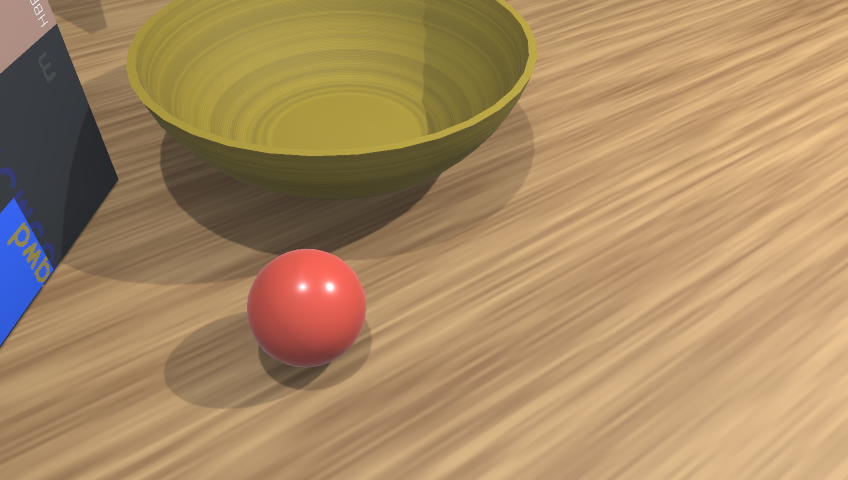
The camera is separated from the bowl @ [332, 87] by 12 inches.
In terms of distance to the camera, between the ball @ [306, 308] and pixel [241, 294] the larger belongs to pixel [241, 294].
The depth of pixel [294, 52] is 12 inches.
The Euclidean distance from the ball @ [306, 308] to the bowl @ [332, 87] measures 6 inches.
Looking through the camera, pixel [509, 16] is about 10 inches away.
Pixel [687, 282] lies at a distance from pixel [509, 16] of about 5 inches.
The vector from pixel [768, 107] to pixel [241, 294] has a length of 10 inches.
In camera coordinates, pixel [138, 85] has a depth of 8 inches.
